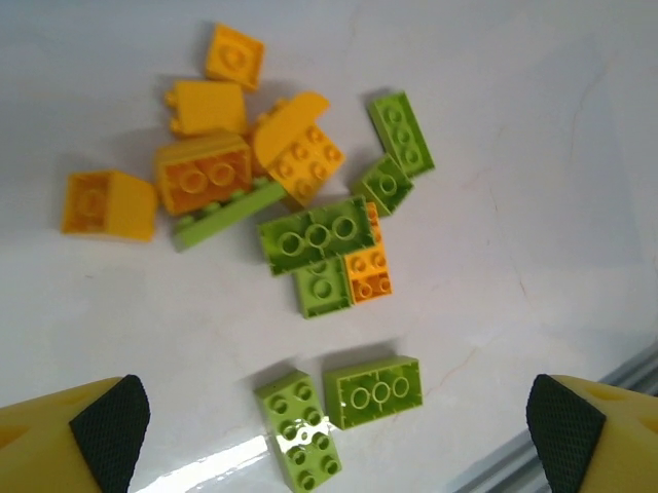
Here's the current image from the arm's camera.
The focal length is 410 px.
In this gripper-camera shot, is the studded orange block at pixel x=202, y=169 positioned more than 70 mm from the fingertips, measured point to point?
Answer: yep
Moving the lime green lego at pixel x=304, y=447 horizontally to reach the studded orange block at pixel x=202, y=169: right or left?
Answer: left
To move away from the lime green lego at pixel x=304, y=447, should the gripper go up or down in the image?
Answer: up
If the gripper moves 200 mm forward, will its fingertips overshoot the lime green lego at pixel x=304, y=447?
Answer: yep
